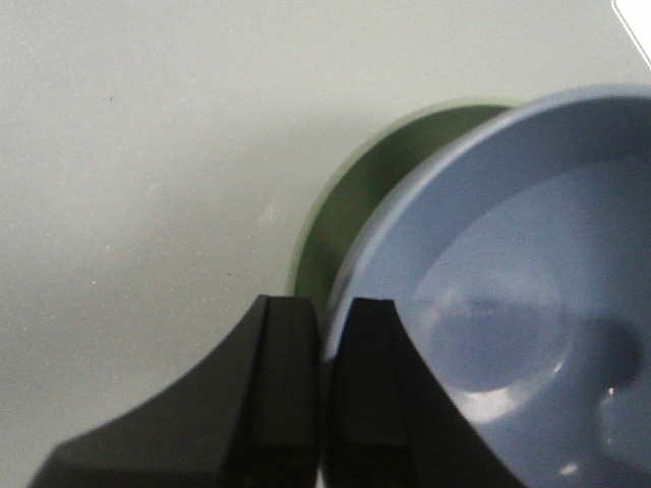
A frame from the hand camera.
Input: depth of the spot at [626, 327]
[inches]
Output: Roughly 6.3 in
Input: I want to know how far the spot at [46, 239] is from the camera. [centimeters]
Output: Roughly 18.8 cm
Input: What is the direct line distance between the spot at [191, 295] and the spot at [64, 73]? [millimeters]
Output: Roughly 96 mm
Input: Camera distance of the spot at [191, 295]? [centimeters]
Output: Roughly 20.0 cm
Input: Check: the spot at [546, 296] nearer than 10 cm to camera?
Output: No
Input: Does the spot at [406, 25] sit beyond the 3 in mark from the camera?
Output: Yes
